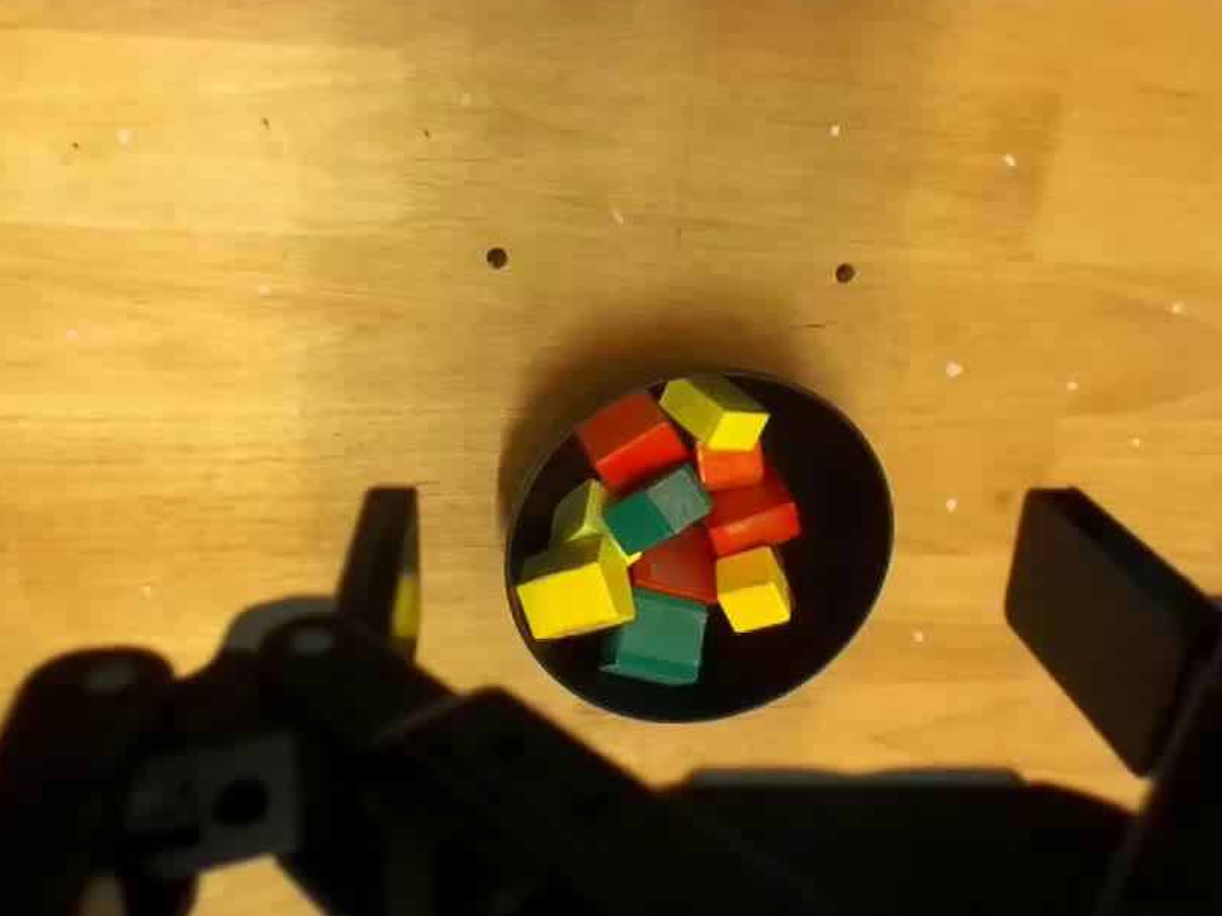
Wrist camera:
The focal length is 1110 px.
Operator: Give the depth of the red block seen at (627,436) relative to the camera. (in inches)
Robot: 19.6 inches from the camera.
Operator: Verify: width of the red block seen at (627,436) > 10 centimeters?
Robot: No
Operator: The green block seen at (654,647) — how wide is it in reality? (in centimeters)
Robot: Looks like 4.1 centimeters.
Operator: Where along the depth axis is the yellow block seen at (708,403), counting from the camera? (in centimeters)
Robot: Its depth is about 48.6 centimeters.
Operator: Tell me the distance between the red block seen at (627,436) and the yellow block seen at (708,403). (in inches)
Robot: Around 1.6 inches.
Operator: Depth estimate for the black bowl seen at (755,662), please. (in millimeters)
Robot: Roughly 538 millimeters.
